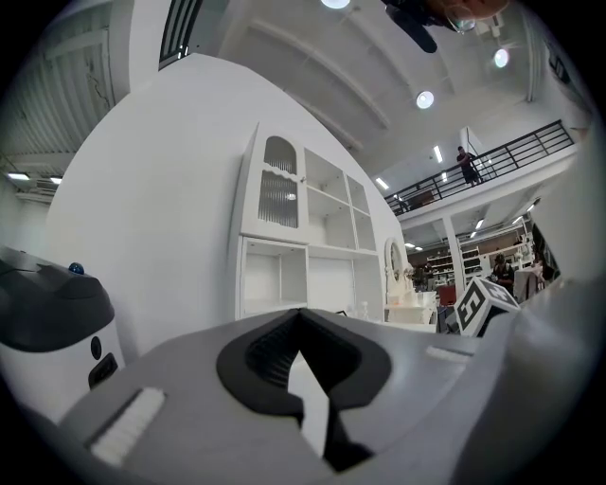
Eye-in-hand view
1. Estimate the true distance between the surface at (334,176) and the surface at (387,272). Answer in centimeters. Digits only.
132
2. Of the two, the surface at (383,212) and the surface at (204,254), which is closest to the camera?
surface at (204,254)
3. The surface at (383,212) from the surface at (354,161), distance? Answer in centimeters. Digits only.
90
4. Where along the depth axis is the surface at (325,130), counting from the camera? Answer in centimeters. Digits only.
169
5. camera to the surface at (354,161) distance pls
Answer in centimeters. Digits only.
193
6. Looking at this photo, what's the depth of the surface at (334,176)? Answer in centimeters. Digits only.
108
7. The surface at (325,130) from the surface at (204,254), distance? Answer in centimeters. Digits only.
209
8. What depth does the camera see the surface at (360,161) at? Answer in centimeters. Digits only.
558
